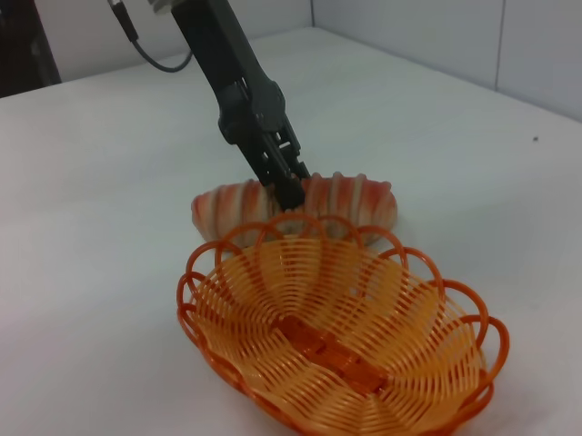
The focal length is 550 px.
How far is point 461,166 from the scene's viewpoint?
471 mm

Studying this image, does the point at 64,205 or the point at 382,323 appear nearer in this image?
the point at 382,323

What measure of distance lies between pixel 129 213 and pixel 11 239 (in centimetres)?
9.3

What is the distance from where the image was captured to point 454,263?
362mm

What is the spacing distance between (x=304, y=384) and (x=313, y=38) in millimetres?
697

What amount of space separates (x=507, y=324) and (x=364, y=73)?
0.467 meters

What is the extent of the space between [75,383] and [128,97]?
49.3 cm

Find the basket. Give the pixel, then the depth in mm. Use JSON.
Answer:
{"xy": [399, 327], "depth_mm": 295}

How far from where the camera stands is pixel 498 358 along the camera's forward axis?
23.8 centimetres

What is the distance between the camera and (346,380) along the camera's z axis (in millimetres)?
279

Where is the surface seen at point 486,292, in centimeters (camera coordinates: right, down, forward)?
(11.4, 4.4, 33.6)

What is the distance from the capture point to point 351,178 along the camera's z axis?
0.384 meters

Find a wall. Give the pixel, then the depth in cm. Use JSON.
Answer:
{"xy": [437, 36], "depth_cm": 66.4}

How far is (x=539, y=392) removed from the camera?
27.1 cm

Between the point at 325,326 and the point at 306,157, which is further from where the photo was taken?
the point at 306,157

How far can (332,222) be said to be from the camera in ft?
1.168

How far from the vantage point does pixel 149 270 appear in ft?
1.292

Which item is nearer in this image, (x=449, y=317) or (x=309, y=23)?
(x=449, y=317)

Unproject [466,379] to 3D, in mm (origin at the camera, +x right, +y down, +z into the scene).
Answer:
(77, 72, 250)

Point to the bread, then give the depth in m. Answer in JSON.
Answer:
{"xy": [350, 201], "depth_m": 0.365}
